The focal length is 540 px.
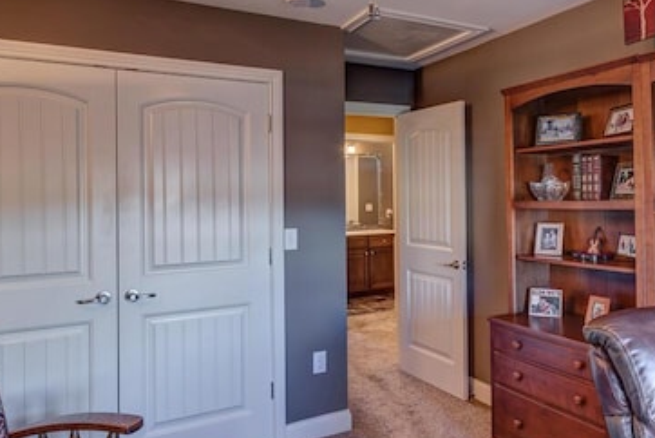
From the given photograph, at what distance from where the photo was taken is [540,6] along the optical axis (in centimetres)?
282

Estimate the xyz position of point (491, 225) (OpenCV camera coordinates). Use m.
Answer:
(1.10, 0.04, 3.54)

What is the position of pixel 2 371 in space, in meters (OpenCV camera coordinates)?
(-1.42, 0.67, 2.66)

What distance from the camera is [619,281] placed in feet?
8.65

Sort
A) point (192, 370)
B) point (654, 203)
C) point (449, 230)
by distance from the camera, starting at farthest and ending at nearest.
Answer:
1. point (449, 230)
2. point (192, 370)
3. point (654, 203)

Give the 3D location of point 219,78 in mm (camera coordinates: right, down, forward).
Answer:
(-566, -763, 2974)

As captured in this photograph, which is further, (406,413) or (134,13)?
(406,413)

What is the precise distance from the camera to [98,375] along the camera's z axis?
111 inches

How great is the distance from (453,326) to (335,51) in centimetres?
200

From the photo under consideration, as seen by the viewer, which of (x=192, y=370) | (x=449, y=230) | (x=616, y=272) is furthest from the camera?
(x=449, y=230)

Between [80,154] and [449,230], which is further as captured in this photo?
[449,230]

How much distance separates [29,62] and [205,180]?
945 millimetres

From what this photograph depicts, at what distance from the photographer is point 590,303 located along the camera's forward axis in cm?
264

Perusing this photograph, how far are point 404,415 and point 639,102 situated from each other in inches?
92.5

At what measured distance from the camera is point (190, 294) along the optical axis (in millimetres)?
2984

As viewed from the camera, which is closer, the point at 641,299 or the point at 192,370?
the point at 641,299

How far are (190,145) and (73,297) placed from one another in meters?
0.91

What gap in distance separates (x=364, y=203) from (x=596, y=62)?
16.6ft

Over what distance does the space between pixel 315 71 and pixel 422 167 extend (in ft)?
3.97

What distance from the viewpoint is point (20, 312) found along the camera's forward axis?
2674mm

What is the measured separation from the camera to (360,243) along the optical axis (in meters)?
7.04

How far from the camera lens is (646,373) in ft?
3.59

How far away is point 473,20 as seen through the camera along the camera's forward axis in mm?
3096
